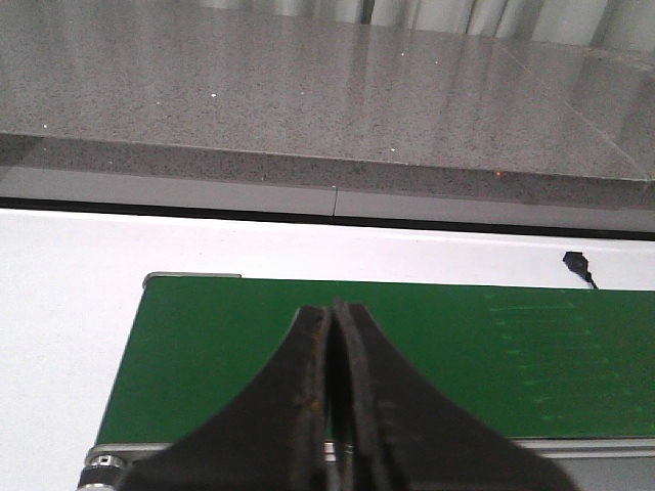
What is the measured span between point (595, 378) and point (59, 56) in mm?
777

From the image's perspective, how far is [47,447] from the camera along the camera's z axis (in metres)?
0.36

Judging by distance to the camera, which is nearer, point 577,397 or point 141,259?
point 577,397

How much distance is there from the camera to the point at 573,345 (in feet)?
1.33

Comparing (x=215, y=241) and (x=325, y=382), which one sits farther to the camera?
(x=215, y=241)

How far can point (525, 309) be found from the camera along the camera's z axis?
0.43 meters

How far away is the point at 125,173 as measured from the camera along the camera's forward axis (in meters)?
0.57

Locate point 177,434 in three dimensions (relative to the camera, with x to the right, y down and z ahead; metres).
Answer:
(-0.093, 0.130, 0.311)

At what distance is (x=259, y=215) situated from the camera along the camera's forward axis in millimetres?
624

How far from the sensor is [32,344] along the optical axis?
436 mm

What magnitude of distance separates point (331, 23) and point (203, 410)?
93.9 centimetres

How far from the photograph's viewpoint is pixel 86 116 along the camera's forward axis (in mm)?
589

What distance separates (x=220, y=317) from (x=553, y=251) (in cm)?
43.9

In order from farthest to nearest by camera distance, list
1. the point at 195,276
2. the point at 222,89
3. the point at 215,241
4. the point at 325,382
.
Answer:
1. the point at 222,89
2. the point at 215,241
3. the point at 195,276
4. the point at 325,382

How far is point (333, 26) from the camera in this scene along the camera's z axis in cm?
105.9

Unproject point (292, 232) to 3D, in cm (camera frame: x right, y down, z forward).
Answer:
(-4.4, 1.2, 60.7)

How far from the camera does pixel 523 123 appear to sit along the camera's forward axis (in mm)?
716

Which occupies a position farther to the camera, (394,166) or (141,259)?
(394,166)

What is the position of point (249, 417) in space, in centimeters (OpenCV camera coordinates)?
(-1.1, 2.7, 7.0)

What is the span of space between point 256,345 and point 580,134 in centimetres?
56.2

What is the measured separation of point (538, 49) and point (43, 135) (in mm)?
966

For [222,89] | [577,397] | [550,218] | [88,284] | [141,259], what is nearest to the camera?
[577,397]

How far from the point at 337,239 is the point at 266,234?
85mm
